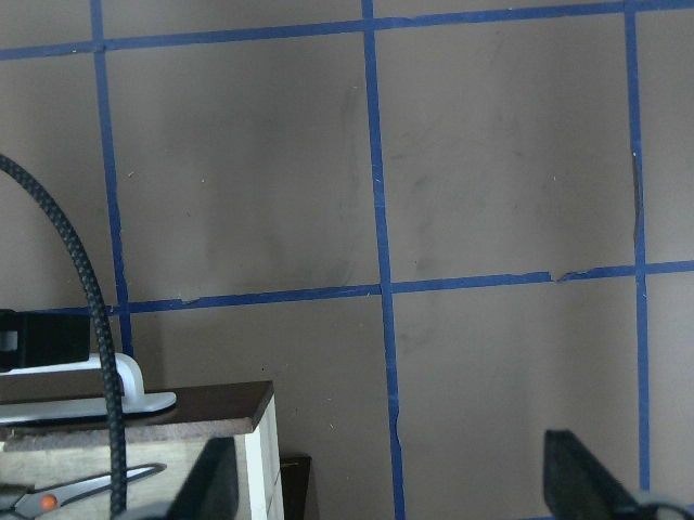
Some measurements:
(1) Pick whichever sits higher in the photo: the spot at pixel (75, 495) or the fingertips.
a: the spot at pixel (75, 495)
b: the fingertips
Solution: b
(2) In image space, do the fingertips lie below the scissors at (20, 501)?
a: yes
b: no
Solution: b
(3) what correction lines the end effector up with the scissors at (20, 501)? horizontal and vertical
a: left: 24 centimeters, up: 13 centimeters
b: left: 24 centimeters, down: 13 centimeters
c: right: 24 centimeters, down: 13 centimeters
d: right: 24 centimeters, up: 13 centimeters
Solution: b
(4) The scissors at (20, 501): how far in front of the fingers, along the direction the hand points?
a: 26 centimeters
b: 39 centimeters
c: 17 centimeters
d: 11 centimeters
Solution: c
